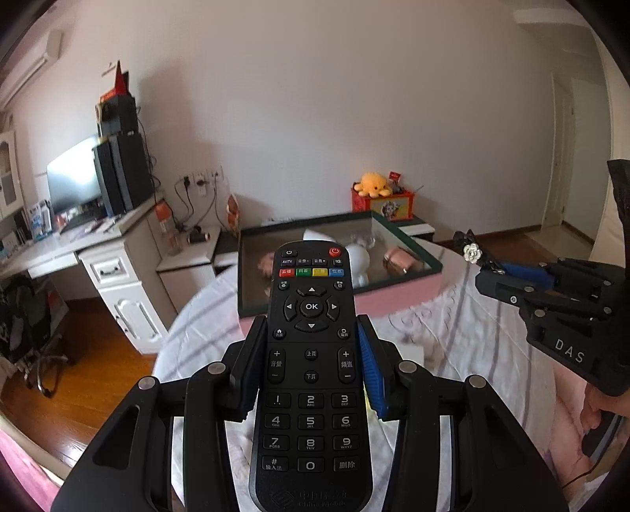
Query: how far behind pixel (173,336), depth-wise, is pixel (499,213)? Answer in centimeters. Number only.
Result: 146.3
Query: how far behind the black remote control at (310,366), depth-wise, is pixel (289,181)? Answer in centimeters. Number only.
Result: 121.5
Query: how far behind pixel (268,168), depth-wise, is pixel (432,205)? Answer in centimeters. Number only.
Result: 31.9
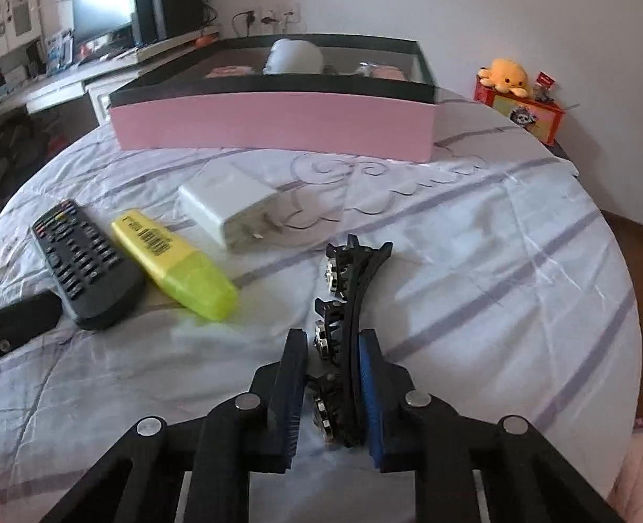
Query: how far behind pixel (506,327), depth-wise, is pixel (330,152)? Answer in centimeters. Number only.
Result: 10.6
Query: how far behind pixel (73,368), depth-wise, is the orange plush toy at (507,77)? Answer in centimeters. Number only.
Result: 73.2
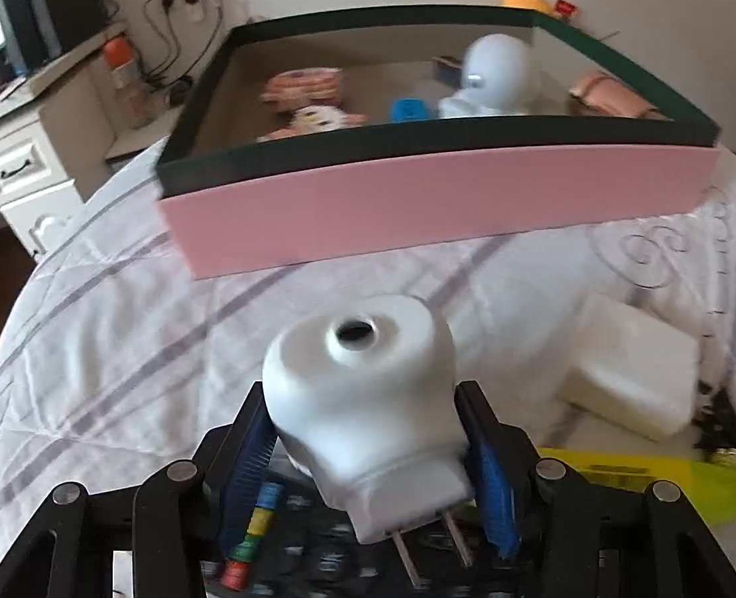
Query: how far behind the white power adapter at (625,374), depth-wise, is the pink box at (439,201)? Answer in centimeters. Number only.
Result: 4.9
